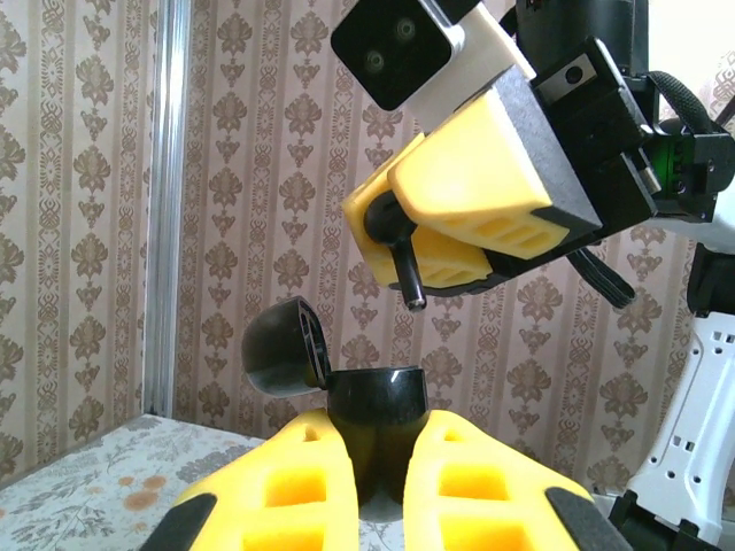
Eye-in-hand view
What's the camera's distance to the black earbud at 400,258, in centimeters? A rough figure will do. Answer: 12
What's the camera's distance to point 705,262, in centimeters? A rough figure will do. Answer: 44
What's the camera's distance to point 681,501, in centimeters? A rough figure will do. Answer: 37
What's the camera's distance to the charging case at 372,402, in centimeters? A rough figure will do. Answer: 8
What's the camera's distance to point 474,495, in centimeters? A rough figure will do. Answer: 7
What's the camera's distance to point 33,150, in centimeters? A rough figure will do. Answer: 60
